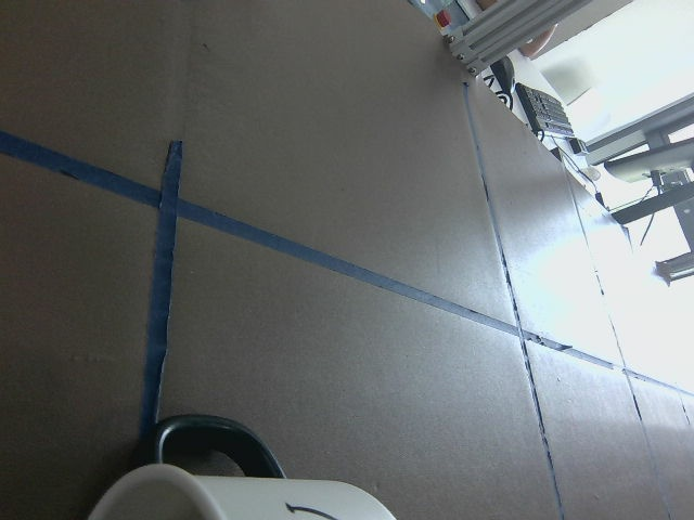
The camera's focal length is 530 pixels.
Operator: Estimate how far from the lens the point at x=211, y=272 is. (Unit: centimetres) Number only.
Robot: 28.1
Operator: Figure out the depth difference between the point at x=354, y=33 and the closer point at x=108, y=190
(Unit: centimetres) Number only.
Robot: 24.3
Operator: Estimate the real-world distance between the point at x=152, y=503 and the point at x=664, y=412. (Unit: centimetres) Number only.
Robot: 85.3
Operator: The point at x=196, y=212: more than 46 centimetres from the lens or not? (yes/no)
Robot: no
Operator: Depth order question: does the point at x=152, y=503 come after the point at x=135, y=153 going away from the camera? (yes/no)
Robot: no
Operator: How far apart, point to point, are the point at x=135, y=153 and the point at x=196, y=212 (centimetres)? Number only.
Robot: 4.2
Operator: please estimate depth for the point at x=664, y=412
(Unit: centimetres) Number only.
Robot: 83.6
